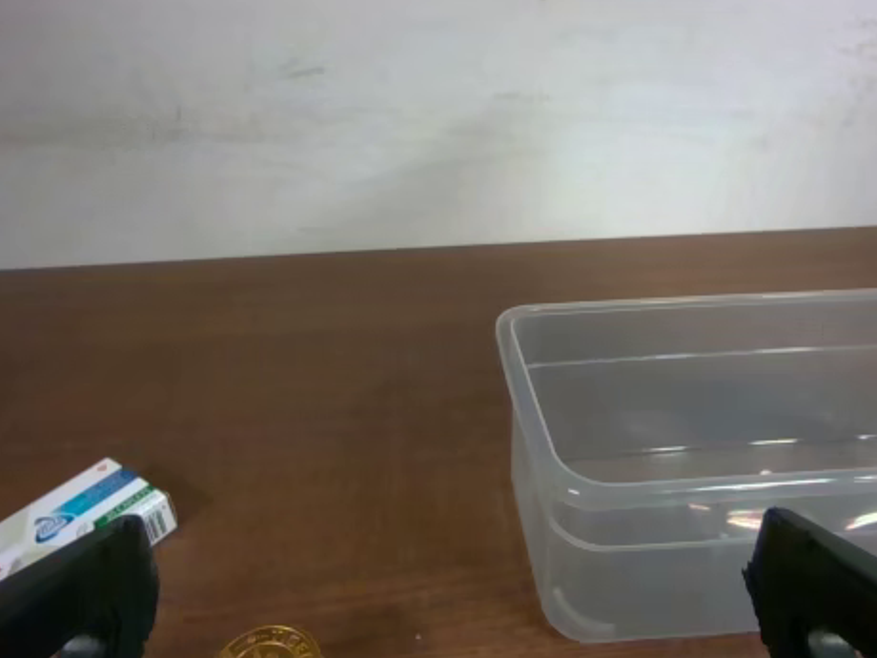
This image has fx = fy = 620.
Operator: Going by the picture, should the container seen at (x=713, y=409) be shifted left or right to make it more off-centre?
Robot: right
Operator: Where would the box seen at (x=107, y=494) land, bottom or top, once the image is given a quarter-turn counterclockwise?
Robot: bottom
